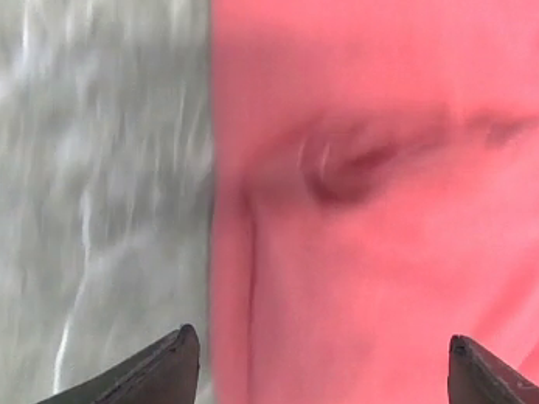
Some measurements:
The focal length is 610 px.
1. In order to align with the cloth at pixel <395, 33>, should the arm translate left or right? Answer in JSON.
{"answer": "right"}
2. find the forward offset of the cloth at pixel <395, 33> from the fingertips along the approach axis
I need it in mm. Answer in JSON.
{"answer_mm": 157}
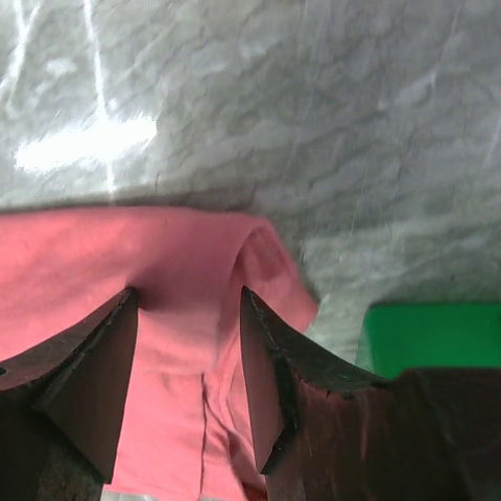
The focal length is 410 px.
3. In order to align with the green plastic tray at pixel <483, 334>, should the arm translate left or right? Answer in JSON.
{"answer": "right"}
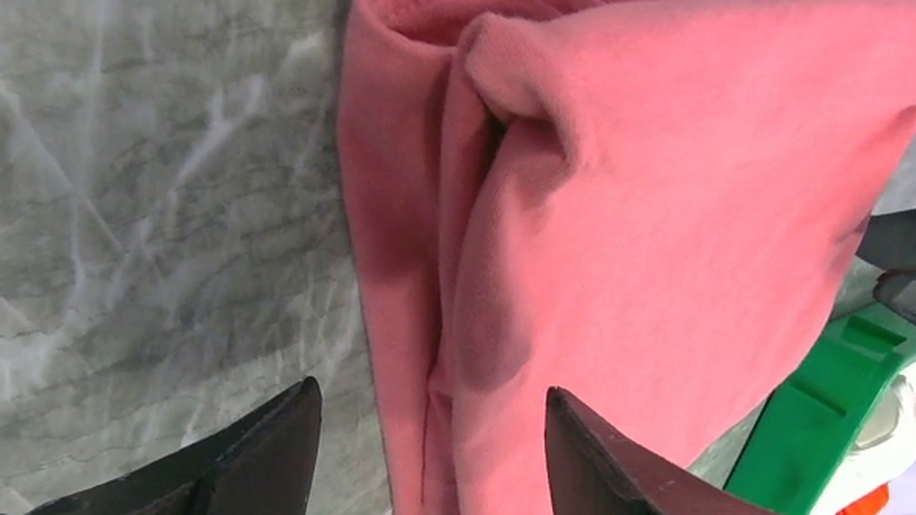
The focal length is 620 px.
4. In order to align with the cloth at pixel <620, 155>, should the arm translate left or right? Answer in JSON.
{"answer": "right"}
